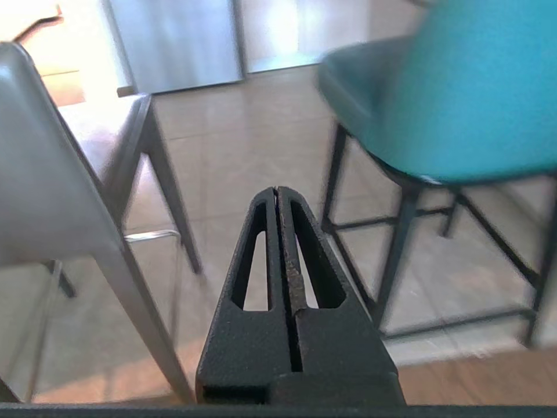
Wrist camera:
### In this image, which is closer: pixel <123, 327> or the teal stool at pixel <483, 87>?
teal stool at pixel <483, 87>

